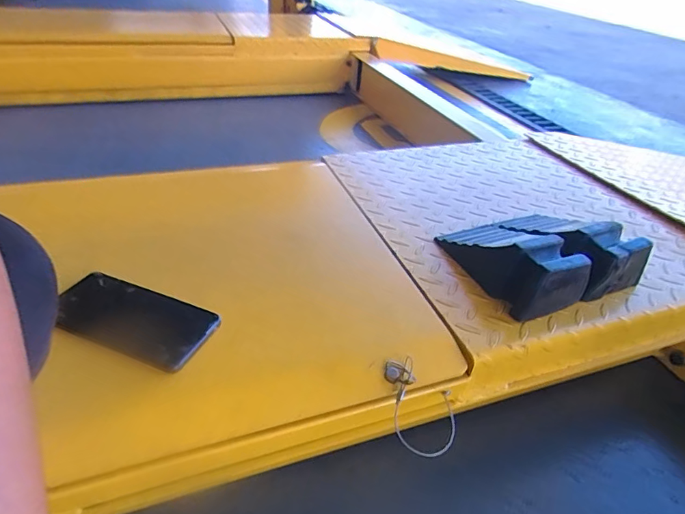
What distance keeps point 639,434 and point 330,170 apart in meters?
0.588

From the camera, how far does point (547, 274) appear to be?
1.480 feet

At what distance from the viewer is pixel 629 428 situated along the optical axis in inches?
23.65

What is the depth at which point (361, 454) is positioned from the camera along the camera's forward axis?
0.551 meters

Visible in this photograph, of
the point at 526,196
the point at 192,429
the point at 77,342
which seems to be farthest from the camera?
the point at 526,196

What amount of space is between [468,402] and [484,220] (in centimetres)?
28.6

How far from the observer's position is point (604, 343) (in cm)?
49.6

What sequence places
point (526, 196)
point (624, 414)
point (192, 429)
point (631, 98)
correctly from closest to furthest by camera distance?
point (192, 429)
point (624, 414)
point (526, 196)
point (631, 98)

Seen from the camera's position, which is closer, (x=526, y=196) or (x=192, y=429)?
(x=192, y=429)

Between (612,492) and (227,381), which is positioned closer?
(227,381)

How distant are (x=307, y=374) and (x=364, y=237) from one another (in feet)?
0.769

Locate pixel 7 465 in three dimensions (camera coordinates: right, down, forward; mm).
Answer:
(-154, 96, 205)

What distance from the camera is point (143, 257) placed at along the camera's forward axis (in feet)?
1.701

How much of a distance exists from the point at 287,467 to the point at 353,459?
8.1 centimetres

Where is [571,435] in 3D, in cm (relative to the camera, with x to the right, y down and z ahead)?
(30.0, 23.4, 58.5)

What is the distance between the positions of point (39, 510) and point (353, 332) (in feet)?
0.949

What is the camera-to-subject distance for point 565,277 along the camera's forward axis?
465mm

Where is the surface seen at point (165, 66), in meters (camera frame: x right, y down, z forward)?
(-0.636, -0.686, 1.607)

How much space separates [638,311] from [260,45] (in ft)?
5.154

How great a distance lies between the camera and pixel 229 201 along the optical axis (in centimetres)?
65.3

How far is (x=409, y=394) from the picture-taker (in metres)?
0.425

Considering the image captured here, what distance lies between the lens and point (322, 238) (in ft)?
1.937

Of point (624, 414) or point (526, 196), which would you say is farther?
point (526, 196)
